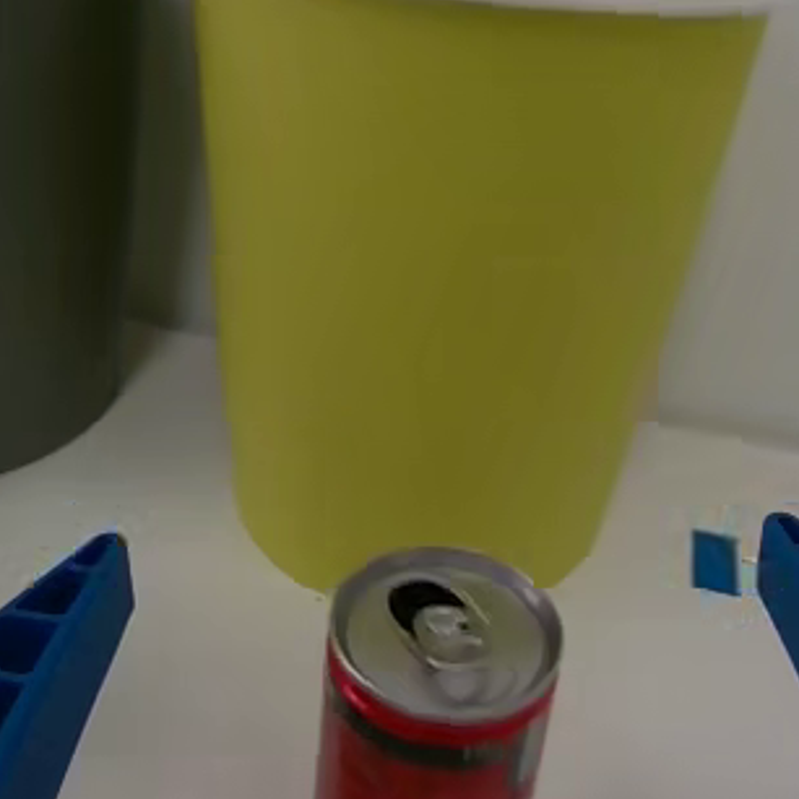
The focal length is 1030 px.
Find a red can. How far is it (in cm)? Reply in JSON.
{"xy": [435, 698], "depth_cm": 20.9}
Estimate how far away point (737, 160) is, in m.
0.458
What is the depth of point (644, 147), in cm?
30.0
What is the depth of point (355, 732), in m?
0.215
